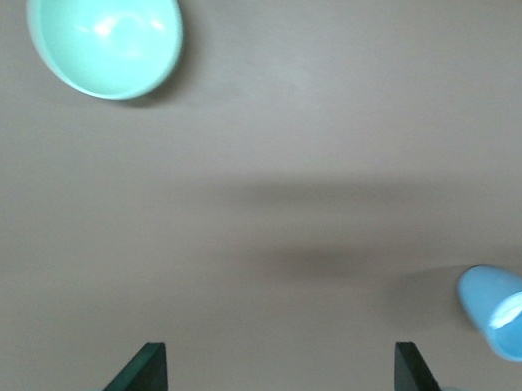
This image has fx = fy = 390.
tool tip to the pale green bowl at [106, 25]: 0.393 meters
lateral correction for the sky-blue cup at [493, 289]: right
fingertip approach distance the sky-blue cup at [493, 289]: 0.241 meters
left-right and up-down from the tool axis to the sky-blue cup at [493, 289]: right 0.208 meters, down 0.049 meters
